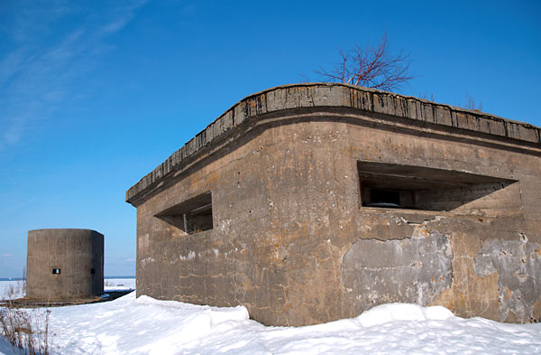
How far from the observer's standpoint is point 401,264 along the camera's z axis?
4.35 metres

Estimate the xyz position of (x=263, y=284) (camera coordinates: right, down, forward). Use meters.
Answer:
(-0.07, 1.09, 4.33)

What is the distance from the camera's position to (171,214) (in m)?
7.59

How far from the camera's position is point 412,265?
440 cm

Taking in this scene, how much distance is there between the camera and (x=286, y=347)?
11.3 ft

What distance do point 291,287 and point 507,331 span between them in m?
2.07

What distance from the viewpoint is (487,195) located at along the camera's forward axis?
18.5ft

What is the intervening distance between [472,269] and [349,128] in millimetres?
2125

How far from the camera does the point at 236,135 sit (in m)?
4.87

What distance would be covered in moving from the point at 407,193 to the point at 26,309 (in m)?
7.78

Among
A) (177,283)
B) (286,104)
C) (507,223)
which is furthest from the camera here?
(177,283)

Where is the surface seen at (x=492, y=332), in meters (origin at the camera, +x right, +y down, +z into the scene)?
(2.02, 1.41, 3.87)

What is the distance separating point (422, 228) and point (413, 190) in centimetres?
177

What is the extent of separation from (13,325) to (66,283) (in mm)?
9010

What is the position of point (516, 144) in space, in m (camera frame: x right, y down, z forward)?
(3.20, -0.42, 5.54)

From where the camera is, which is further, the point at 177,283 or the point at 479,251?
the point at 177,283

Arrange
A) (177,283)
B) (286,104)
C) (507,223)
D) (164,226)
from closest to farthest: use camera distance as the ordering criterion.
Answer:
(286,104)
(507,223)
(177,283)
(164,226)

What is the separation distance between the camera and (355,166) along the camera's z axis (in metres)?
4.42

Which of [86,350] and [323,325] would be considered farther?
[86,350]

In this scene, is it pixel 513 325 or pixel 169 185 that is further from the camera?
pixel 169 185

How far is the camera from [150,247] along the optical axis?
297 inches

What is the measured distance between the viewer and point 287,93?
4324 millimetres

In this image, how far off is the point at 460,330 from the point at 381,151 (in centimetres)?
190
